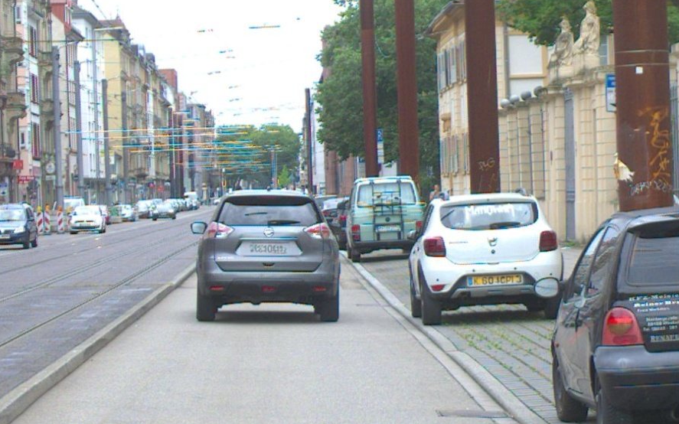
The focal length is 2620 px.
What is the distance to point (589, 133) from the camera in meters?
66.0

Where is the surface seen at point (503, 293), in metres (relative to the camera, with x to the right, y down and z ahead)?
(1.95, 0.97, 31.23)

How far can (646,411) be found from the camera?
14.6m

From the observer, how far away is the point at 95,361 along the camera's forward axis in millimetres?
23298

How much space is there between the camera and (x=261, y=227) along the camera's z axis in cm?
3233

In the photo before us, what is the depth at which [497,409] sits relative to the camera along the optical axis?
62.8 feet

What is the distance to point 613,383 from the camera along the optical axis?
50.7ft

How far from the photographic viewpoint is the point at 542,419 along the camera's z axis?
705 inches

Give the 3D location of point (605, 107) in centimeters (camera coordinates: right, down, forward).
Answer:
(610, -238, 6041)

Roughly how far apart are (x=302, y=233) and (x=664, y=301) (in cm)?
1768

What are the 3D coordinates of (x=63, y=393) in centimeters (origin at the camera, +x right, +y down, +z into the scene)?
(-211, 138, 1995)

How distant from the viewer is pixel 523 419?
60.0ft

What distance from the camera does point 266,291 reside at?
3236 centimetres
